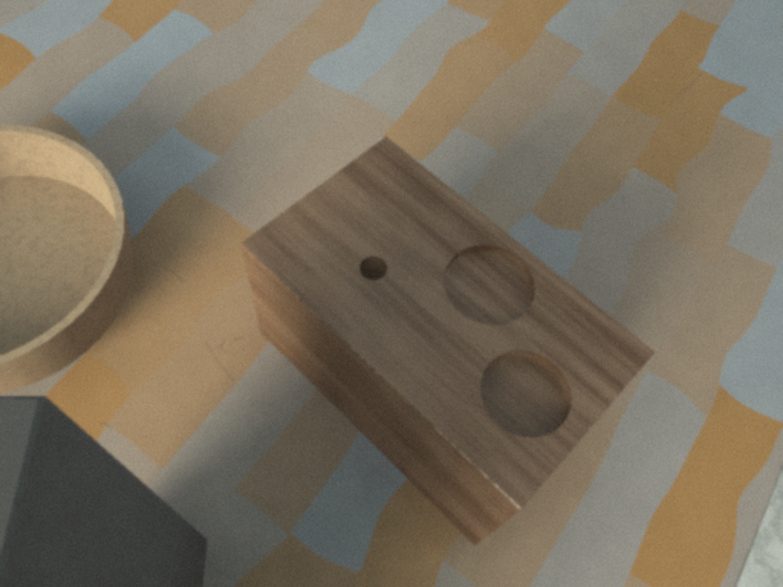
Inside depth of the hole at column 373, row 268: 9 millimetres
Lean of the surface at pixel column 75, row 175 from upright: 10°
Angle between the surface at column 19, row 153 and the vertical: 8°
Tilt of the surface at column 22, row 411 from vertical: 90°
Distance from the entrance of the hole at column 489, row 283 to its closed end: 5 millimetres
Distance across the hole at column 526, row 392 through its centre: 32 millimetres
